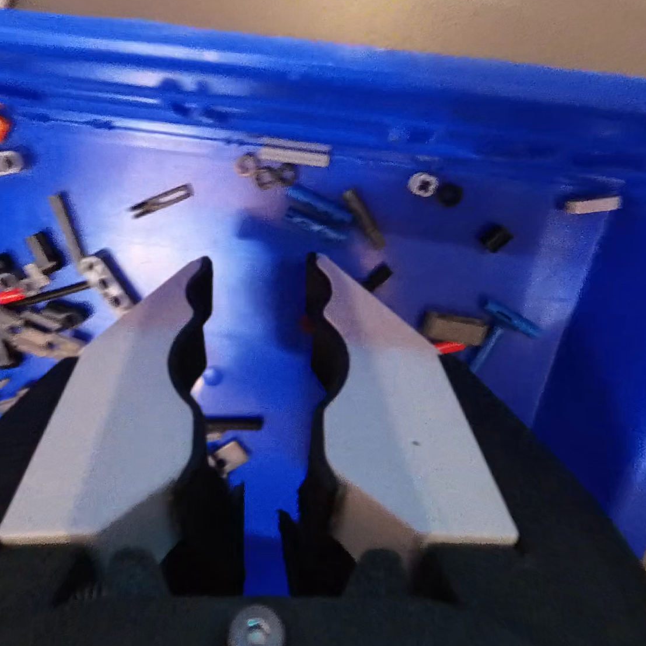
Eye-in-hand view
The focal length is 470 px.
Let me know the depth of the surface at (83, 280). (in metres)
0.169 metres.
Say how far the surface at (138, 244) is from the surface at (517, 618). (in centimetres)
15.5 centimetres.
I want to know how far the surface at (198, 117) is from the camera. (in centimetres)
10.5 centimetres.
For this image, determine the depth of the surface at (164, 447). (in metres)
0.072 metres.
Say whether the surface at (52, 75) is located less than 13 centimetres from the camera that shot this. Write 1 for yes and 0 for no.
1
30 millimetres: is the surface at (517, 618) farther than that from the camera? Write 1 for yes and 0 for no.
1
